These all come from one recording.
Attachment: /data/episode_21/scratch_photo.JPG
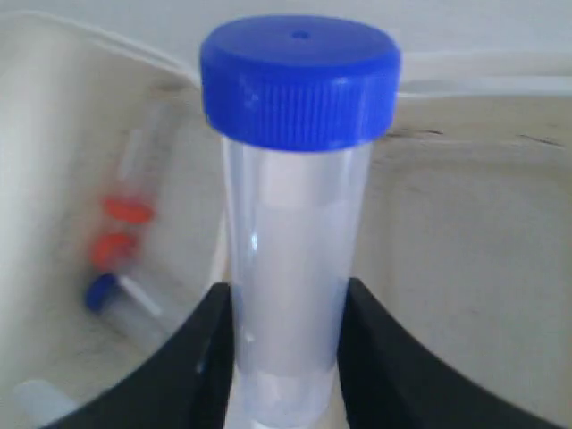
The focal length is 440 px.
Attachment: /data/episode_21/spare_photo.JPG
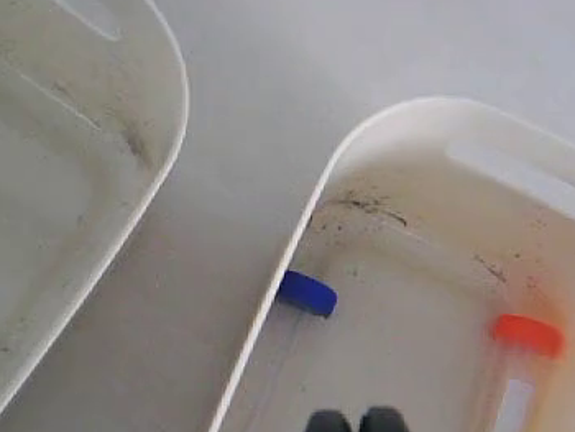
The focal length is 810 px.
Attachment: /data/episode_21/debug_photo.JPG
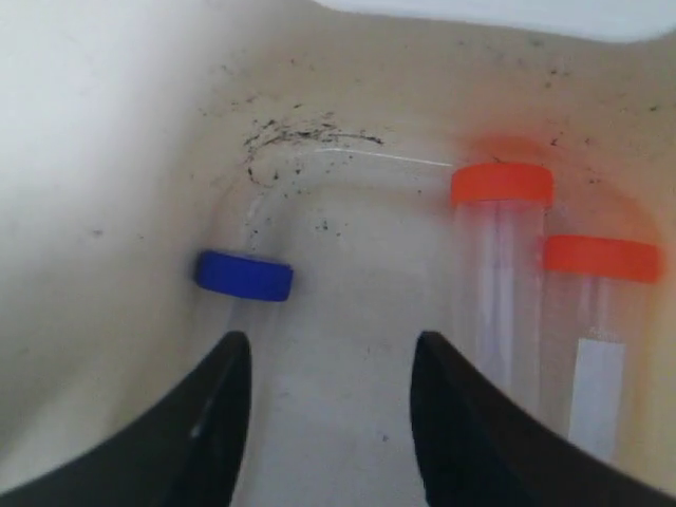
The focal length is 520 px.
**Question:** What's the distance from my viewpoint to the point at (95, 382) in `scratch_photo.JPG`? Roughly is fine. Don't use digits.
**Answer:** Thirty-three centimetres.

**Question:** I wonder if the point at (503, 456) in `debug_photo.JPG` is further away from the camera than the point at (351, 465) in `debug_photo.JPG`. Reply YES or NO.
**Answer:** NO.

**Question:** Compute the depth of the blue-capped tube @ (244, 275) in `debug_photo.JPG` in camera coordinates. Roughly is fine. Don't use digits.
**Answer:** Nineteen centimetres.

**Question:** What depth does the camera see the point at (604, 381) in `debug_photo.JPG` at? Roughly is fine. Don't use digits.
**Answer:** Nineteen centimetres.

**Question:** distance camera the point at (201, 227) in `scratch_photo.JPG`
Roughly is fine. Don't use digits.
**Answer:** Thirty-six centimetres.

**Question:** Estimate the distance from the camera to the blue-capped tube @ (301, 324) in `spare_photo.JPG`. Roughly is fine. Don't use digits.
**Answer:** Forty-two centimetres.

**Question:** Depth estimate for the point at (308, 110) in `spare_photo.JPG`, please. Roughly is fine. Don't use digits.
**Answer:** Forty-four centimetres.

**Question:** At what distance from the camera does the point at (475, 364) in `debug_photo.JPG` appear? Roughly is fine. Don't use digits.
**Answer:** Nineteen centimetres.

